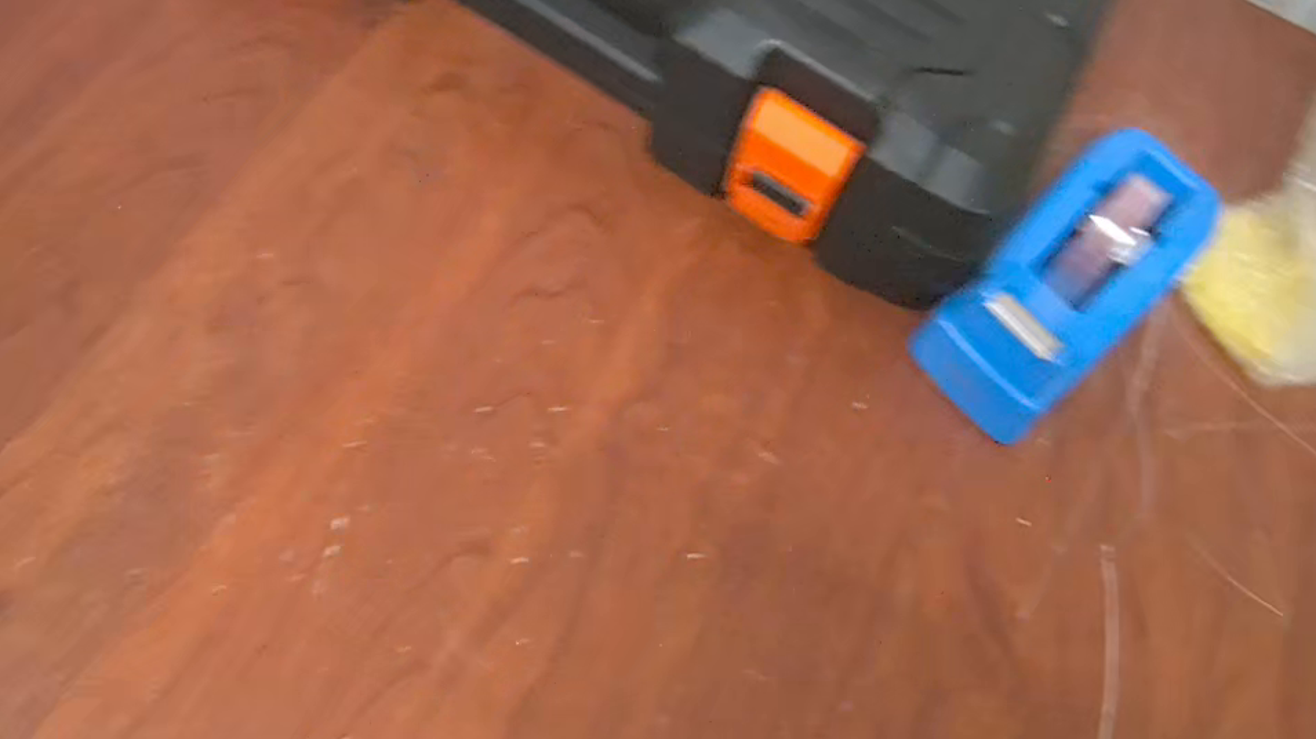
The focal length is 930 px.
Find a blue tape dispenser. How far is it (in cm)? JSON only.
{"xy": [1115, 229], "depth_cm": 32.1}
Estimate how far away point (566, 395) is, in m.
0.312
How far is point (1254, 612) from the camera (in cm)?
32.0
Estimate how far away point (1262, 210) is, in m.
0.371
